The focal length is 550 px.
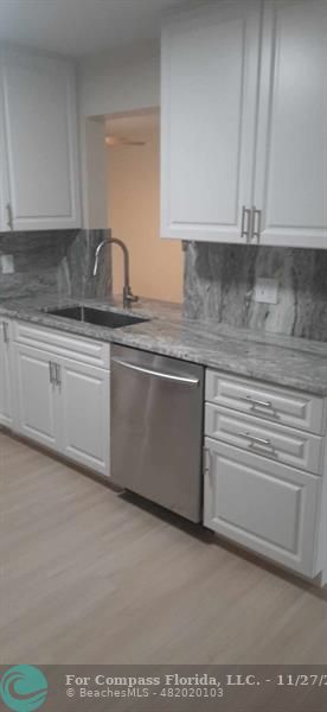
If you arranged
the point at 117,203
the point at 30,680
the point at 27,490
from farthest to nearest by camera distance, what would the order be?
the point at 117,203
the point at 27,490
the point at 30,680

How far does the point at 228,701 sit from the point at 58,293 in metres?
2.68

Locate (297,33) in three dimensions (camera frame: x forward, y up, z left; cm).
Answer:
(203, 119, -50)

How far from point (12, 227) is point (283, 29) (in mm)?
1760

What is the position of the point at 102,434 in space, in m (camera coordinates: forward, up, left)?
(2.80, -0.40, 0.31)

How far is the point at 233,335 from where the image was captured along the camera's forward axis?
2.61m

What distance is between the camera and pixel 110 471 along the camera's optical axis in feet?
9.21

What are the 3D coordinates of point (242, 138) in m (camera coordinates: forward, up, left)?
(2.26, 0.90, -0.32)

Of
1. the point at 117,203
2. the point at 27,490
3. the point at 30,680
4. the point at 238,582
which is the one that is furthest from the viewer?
the point at 117,203

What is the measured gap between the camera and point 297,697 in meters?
1.71

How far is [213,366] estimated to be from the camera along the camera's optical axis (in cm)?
221

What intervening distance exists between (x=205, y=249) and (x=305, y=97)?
0.96m

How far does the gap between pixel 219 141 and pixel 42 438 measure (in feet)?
6.20

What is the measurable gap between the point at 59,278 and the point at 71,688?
2.57 meters

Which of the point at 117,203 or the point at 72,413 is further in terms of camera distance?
the point at 117,203

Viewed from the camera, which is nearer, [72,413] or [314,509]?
[314,509]

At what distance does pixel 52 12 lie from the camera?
2426 mm

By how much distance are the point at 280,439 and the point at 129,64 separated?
221cm

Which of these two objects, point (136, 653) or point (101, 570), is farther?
point (101, 570)

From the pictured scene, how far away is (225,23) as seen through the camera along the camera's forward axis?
2213mm

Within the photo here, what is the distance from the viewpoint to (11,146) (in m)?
3.05

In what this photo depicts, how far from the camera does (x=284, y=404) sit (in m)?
2.03

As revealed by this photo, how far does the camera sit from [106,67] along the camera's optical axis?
3111 millimetres
